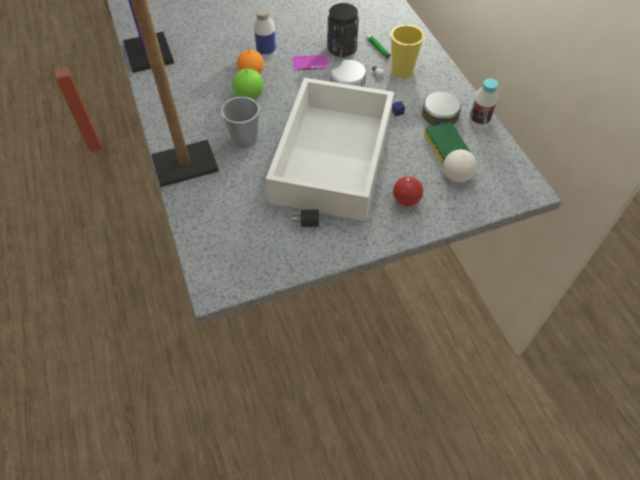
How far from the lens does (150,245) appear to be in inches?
87.05

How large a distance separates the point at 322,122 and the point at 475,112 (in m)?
0.336

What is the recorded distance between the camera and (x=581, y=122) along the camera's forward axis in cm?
132.3

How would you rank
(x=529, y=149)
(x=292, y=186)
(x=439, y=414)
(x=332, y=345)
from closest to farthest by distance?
1. (x=292, y=186)
2. (x=529, y=149)
3. (x=439, y=414)
4. (x=332, y=345)

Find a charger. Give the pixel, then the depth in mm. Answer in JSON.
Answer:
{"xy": [308, 217], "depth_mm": 1116}

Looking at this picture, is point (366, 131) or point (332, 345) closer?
point (366, 131)

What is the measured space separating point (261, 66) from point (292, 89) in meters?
0.090

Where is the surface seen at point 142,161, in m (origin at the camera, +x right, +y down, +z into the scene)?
(-0.755, -0.334, 2.456)

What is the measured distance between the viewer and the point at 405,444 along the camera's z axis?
179.0cm

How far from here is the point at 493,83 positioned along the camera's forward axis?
1.212 meters

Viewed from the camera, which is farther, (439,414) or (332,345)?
(332,345)

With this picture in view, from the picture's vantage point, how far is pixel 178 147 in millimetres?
1166

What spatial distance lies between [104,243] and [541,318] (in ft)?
5.199

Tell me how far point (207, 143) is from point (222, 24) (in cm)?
44.1

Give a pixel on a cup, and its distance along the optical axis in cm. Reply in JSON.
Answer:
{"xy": [241, 113], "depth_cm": 124.9}

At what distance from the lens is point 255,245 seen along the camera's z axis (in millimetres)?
1110

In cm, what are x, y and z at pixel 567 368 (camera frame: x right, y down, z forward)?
(82.8, 43.0, 193.2)

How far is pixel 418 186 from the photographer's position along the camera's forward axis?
1.128 meters

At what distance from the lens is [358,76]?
1337 millimetres
